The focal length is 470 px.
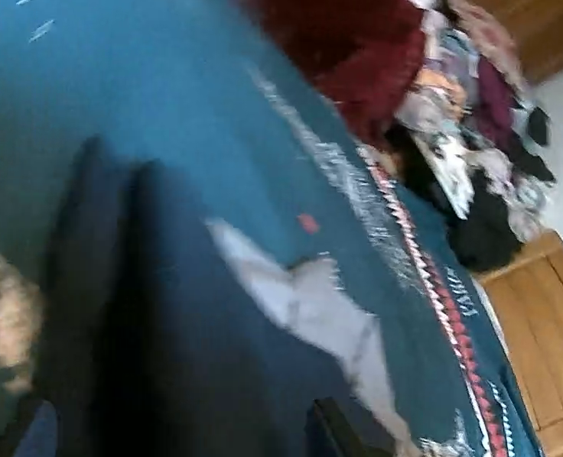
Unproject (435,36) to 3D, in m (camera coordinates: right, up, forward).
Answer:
(0.616, 0.741, 1.659)

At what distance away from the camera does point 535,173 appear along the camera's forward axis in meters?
1.735

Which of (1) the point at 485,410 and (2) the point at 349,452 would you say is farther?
(1) the point at 485,410

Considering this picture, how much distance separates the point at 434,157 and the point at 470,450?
1.162 meters

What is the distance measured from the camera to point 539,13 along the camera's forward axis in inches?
74.63

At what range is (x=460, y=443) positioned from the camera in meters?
0.569

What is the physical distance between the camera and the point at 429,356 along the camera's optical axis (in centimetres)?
62.3

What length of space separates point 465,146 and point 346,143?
3.055 feet

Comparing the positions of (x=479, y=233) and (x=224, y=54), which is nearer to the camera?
(x=224, y=54)

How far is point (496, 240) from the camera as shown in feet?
5.217

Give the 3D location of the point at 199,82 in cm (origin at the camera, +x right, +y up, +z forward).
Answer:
(-6.2, 11.9, 36.7)

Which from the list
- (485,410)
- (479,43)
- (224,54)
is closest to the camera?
(224,54)

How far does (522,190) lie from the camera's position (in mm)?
1669

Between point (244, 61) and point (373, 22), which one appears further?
point (373, 22)

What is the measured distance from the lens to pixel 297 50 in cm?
138.4

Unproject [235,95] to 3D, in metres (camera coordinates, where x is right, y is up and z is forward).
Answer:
(-0.040, 0.130, 0.446)

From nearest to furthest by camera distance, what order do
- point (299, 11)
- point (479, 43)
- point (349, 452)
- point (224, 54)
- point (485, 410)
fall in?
point (349, 452) → point (224, 54) → point (485, 410) → point (299, 11) → point (479, 43)

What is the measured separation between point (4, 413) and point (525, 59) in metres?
2.524

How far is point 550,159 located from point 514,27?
654mm

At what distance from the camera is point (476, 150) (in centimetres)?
169.4

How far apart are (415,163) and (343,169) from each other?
94.4 cm

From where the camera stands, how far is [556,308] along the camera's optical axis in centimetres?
143.0

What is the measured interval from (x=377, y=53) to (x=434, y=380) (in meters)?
1.113
